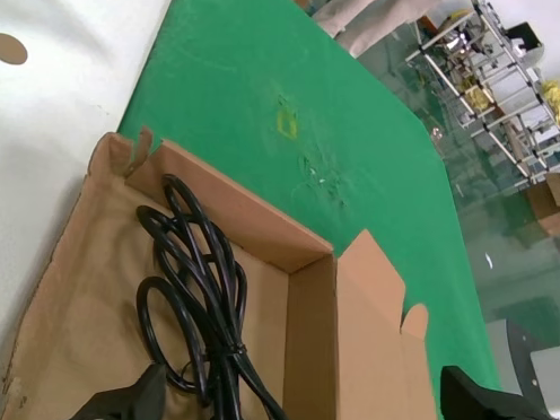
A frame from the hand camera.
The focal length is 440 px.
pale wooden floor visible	No.
